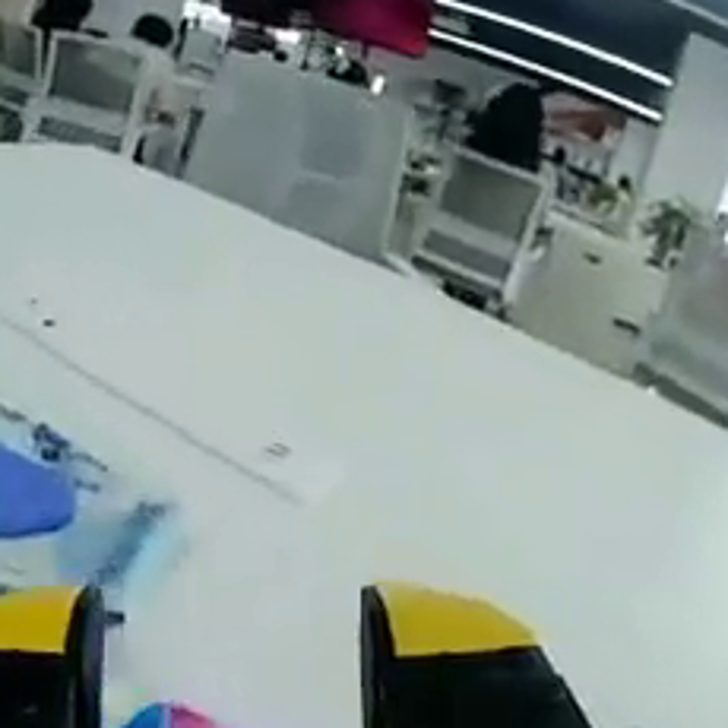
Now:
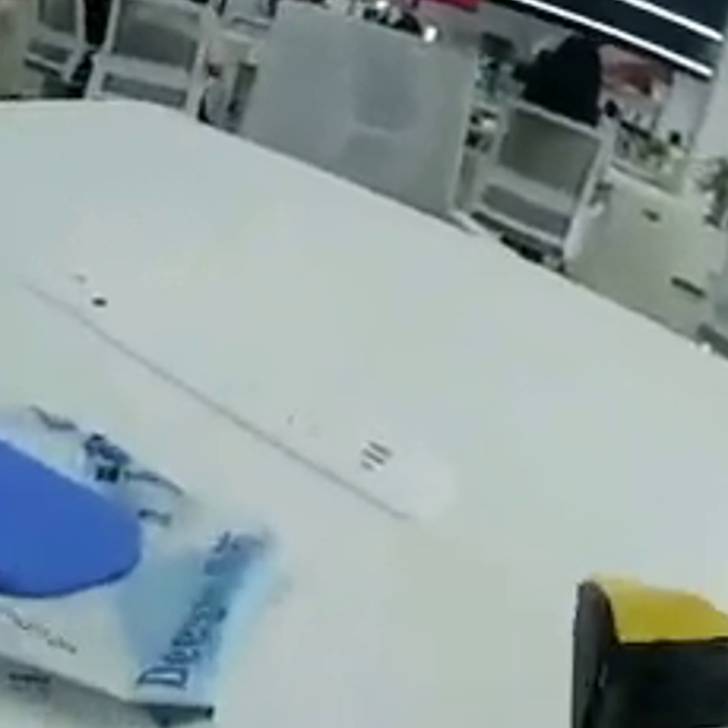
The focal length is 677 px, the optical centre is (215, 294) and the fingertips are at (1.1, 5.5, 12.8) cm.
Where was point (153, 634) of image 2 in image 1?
[82, 566]
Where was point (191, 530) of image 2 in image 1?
[116, 497]
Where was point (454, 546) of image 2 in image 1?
[344, 525]
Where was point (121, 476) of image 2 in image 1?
[62, 455]
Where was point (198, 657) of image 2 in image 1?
[113, 580]
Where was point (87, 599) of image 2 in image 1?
[33, 541]
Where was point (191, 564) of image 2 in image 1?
[114, 521]
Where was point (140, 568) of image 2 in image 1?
[75, 522]
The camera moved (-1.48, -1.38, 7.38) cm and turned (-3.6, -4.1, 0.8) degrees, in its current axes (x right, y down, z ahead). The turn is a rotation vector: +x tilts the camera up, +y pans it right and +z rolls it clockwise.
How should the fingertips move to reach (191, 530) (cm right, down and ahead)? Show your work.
In image 1: (116, 497)
Lens distortion: small
With the camera's turn undone = (116, 497) rotated by (3.6, 4.1, -0.8) degrees = (169, 451)
Disparity in y = 451 − 530 = -79 px
Pixels from centre = 451 − 294 = 157 px
Depth = (focal length × move down − pixels from centre × move ahead) ÷ disparity = (677 × (-1.38) − 157 × 7.38) ÷ (-79) = (-934.26 − 1158.66) ÷ (-79) = -2092.92 ÷ (-79) = 26.5 cm
Right of the camera ≈ -1.0 cm
Down from the camera ≈ 9.6 cm
From the fingertips = (right, down, depth) − fingertips = (-1.0, 9.6, 26.5) − (1.1, 5.5, 12.8) = (-2.1, 4.1, 13.7) cm
Would closing now pinch that exact spot? no
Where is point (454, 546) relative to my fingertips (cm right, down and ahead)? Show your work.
In image 1: (344, 525)
Lens distortion: too large to triangulate
Estimated depth ≈ 29.5 cm
Right of the camera ≈ 11.5 cm
Down from the camera ≈ 12.1 cm
From the fingertips = (right, down, depth) − fingertips = (11.5, 12.1, 29.5) − (1.1, 5.5, 12.8) = (10.4, 6.6, 16.7) cm
Would closing now pinch that exact spot? no
